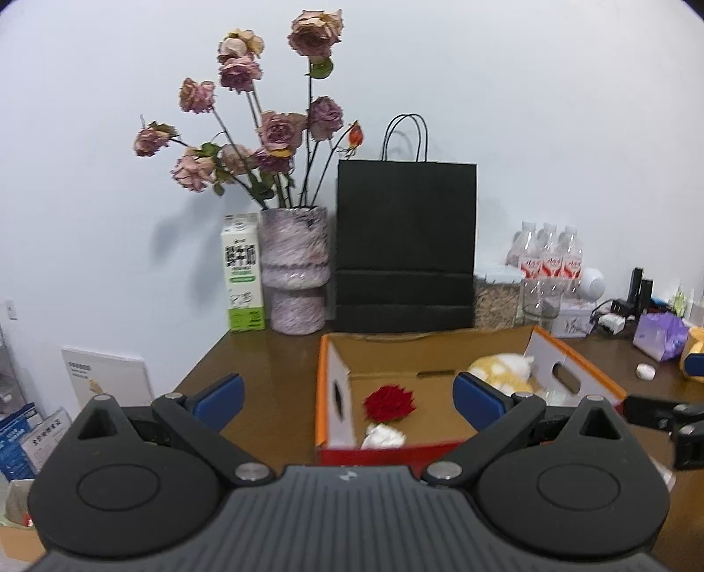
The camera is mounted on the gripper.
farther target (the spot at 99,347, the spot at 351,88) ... the spot at 99,347
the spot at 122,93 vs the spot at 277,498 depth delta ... 55.6 centimeters
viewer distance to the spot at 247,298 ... 63.9 centimeters
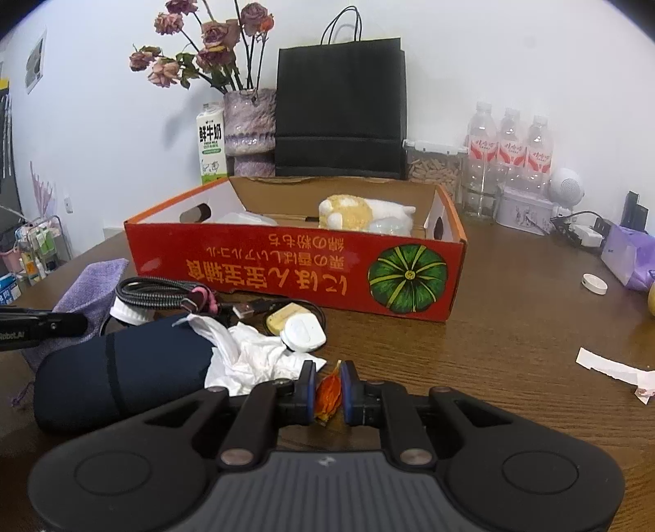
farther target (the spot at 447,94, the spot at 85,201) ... the spot at 85,201
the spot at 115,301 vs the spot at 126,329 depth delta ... 4.2 centimeters
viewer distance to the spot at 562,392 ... 16.4 centimeters
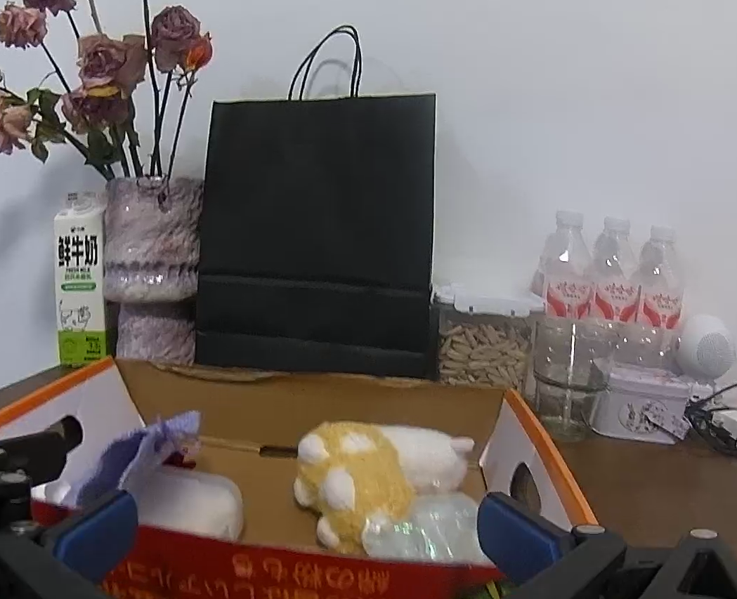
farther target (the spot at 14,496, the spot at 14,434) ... the spot at 14,434
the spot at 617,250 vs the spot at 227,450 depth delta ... 17.2 centimeters
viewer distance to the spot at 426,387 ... 39.6 centimeters
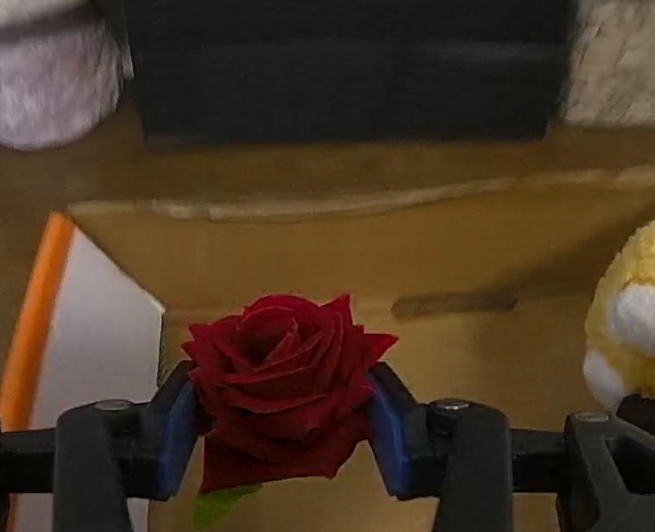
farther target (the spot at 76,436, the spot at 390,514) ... the spot at 390,514
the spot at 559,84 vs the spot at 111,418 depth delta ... 28.5 centimeters
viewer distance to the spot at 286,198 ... 35.9 centimeters
